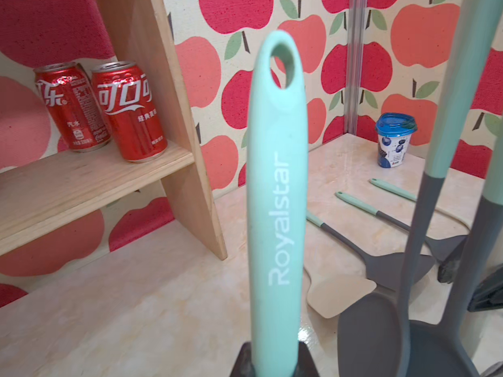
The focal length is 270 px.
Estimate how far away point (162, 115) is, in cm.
40.7
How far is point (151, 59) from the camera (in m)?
0.356
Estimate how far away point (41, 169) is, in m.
0.394
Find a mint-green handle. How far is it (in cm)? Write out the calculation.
Position in the image: (277, 158)
Opposite edges: (247, 236), (304, 237)
Size in pixels = sqrt((304 - 247)^2 + (237 - 236)^2) = 57 px
Real size ≈ 1.5 cm
Depth = focal length * real size / size in pixels = 270 * 1.5 / 57 = 7.1 cm
